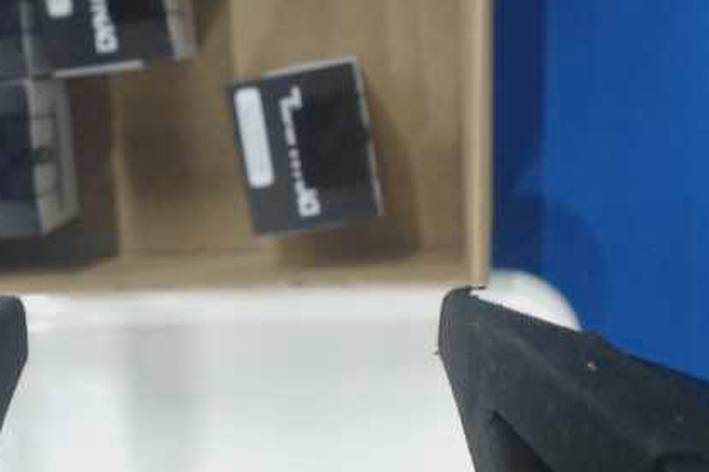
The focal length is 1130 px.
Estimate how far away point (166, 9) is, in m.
0.404
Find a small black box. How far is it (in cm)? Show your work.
Location: (302, 118)
Opposite edges: (292, 69), (320, 227)
Apparent span = √((320 - 292)² + (227 - 69)²) = 160 px
Real span ≈ 5.7 cm
Distance = focal length · real span / apparent span = 1130 · 5.7 / 160 = 40.3 cm
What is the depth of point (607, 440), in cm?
10.2
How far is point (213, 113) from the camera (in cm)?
45.9
